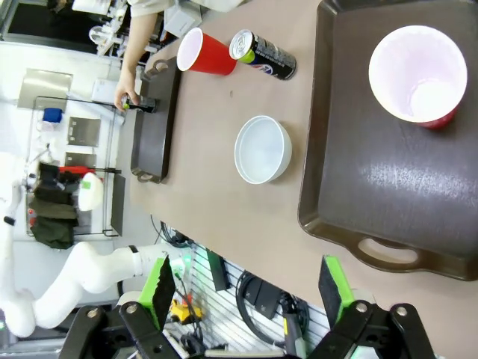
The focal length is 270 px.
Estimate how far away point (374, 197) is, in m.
0.335
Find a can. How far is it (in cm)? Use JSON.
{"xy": [252, 50], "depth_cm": 36.7}
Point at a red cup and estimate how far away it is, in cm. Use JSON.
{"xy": [202, 54], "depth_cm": 48.5}
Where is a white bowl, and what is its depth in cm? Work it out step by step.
Pixel: (263, 151)
Edge pixels: (263, 116), (263, 182)
Size in the image = 182 - 116 = 66 px
True size ~ 11.1 cm
Distance from the camera = focal length * true size / size in the image = 270 * 11.1 / 66 = 45.4 cm
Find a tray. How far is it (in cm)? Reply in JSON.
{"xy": [153, 127], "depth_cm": 83.2}
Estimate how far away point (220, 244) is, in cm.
58.4
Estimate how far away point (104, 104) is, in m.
3.815
